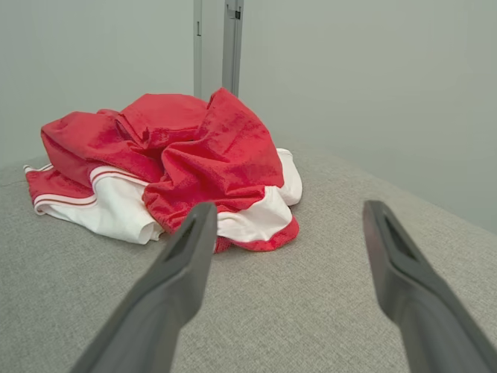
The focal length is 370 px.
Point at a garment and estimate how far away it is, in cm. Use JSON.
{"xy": [172, 153], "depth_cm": 34.3}
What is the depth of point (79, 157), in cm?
36.2
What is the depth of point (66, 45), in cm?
75.2
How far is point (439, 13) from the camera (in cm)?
67.5
